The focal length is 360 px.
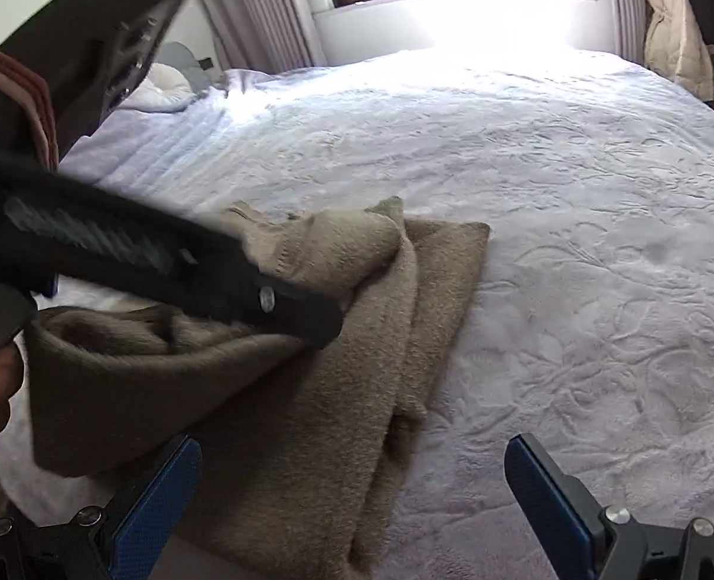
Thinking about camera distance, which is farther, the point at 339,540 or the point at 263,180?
the point at 263,180

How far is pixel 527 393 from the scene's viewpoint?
15.2 cm

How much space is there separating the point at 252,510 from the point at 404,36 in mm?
2115

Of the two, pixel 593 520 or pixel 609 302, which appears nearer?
pixel 593 520

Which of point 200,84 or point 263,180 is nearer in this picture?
point 263,180

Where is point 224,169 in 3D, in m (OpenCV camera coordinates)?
(-0.245, -0.233, 0.627)

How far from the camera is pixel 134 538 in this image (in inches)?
2.19

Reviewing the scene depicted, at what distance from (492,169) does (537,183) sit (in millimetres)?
55

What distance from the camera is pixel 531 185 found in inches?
12.06

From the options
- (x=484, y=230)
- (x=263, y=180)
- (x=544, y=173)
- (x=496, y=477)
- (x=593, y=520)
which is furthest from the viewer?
(x=263, y=180)

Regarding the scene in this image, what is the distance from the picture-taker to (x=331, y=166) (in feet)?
1.524

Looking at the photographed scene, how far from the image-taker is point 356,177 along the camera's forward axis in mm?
418

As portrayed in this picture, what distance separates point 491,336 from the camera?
0.184 meters

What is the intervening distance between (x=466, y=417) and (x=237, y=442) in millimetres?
107

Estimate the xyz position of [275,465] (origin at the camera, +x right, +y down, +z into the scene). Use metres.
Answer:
(-0.035, 0.074, 0.138)

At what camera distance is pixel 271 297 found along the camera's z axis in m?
0.109

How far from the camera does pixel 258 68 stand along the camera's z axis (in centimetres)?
194.8

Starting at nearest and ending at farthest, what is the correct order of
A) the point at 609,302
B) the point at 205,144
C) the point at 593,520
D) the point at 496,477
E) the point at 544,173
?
1. the point at 593,520
2. the point at 496,477
3. the point at 609,302
4. the point at 544,173
5. the point at 205,144

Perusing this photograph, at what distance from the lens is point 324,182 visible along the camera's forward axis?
43.2 centimetres

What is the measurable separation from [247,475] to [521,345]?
0.488ft

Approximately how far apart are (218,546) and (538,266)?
0.778 ft

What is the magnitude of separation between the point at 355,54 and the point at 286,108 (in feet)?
4.007

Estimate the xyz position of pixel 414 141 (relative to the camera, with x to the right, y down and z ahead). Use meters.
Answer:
(0.078, -0.203, 0.459)
